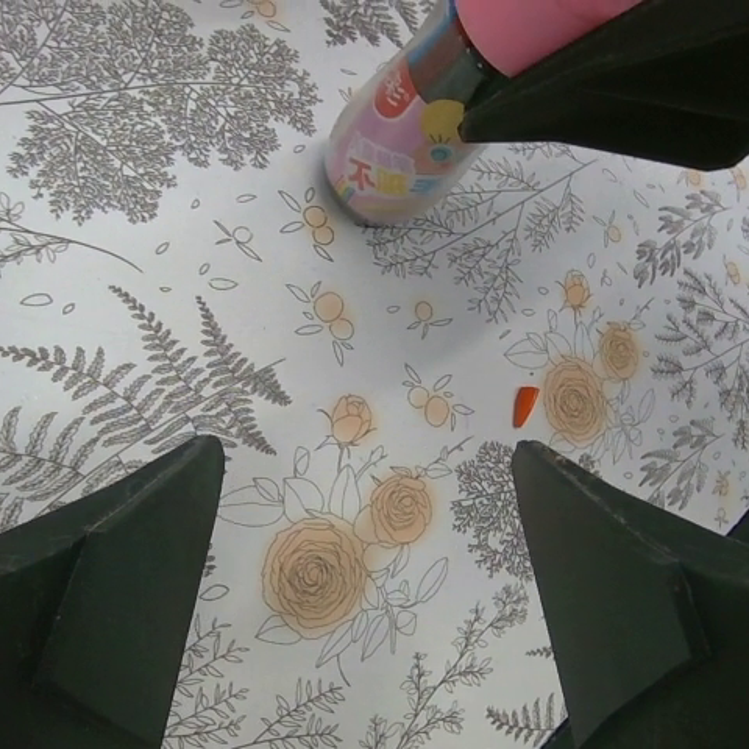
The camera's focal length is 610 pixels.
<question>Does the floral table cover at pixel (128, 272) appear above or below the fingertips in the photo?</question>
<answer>Above</answer>
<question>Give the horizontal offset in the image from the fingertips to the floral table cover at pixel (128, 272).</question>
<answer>Left 8.1 centimeters</answer>
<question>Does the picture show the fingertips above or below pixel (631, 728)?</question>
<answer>Above</answer>
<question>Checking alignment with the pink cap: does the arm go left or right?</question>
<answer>Right</answer>
